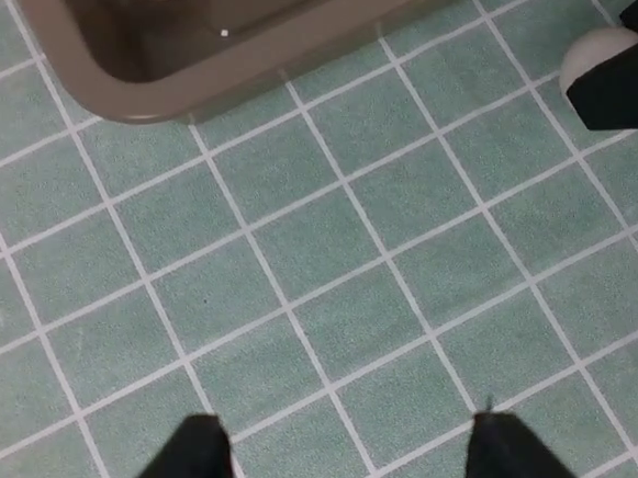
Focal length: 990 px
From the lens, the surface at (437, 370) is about 40.3 centimetres away.
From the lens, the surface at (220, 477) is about 10.0 centimetres away.
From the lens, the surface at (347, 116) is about 43.8 centimetres away.
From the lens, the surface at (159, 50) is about 44.1 centimetres away.
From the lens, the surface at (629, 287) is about 41.2 centimetres away.
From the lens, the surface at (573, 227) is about 42.0 centimetres away.
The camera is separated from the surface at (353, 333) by 40.9 centimetres.
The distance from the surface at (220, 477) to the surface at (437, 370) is 31.0 centimetres.
